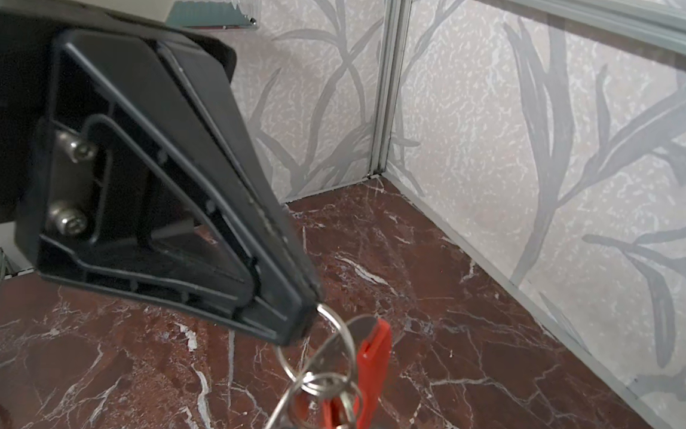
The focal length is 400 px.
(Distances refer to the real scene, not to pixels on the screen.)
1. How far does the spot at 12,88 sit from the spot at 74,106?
The vector from the spot at 74,106 to the spot at 12,88 has a length of 1.2cm.
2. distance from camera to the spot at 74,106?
The distance from the camera to the spot at 74,106 is 9.3cm.
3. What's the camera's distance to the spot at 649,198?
The depth of the spot at 649,198 is 49.5cm.
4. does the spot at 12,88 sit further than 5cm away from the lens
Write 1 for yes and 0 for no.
1
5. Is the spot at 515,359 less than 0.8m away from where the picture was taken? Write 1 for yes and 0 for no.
1
